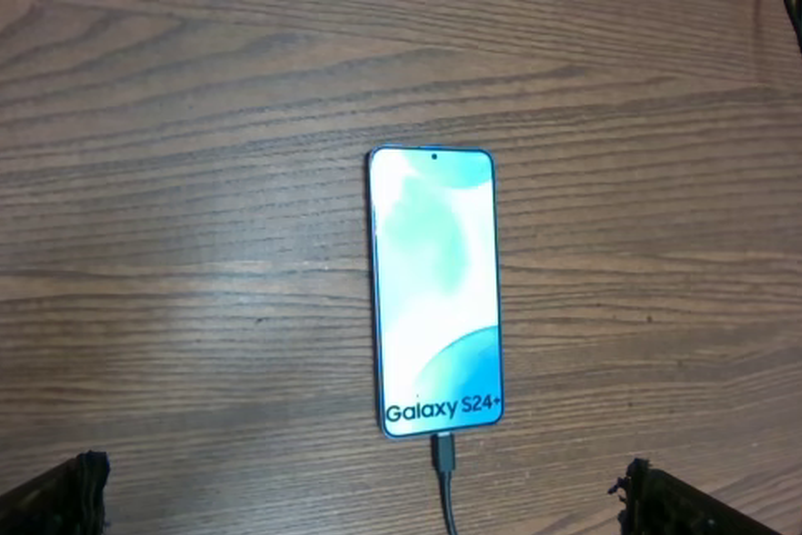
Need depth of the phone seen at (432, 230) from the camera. 0.296 meters
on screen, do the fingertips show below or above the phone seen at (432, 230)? below
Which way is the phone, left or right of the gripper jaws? right
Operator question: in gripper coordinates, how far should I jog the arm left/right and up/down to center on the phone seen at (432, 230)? 0.033 meters to the right, 0.024 meters down
